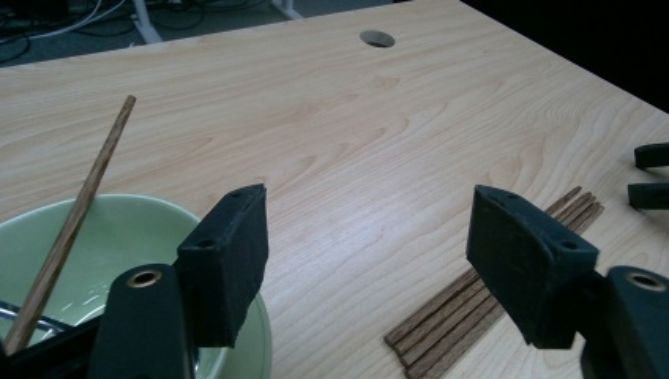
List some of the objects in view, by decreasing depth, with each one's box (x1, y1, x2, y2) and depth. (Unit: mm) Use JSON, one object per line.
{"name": "brown wooden chopstick", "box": [385, 186, 604, 379], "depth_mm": 216}
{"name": "light green bowl", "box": [0, 194, 271, 379], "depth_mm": 174}
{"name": "brown wooden chopstick", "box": [5, 96, 136, 354], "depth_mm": 118}

